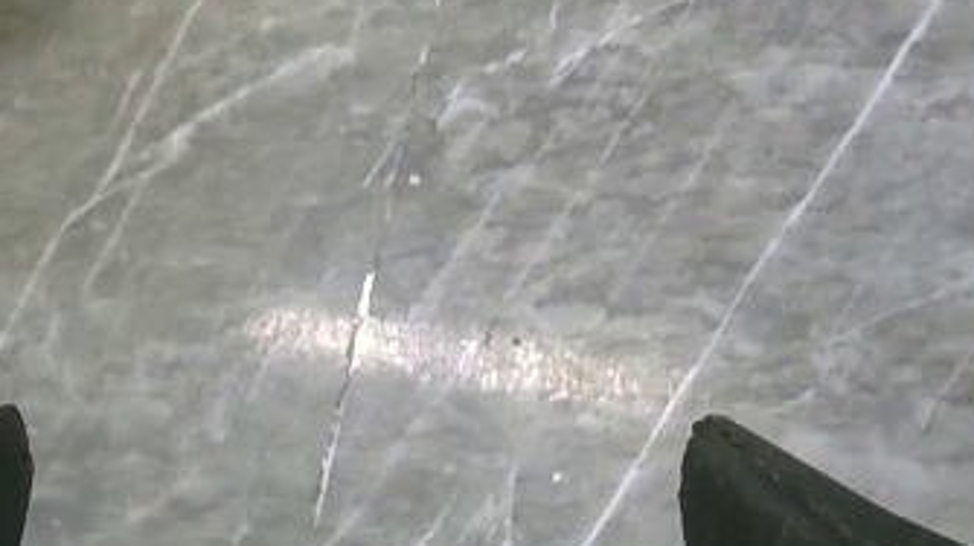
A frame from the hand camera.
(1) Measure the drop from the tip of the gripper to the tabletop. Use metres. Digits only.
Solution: 0.283
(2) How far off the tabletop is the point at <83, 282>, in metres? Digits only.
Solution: 0.000
